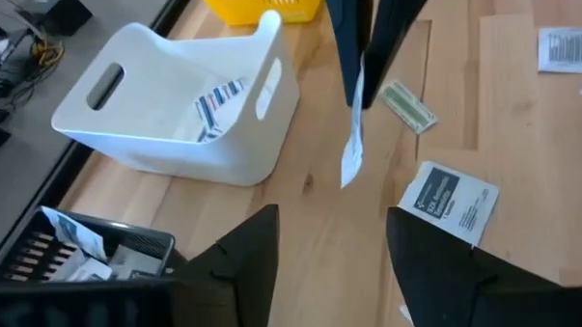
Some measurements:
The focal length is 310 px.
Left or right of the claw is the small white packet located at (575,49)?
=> right
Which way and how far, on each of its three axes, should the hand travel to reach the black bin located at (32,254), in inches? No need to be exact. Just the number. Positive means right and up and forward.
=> -9, -4, 5
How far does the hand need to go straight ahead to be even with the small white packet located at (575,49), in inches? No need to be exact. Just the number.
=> 7
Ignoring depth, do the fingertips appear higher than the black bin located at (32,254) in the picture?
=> yes
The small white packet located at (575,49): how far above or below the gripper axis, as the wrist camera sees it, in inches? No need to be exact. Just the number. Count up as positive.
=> 2
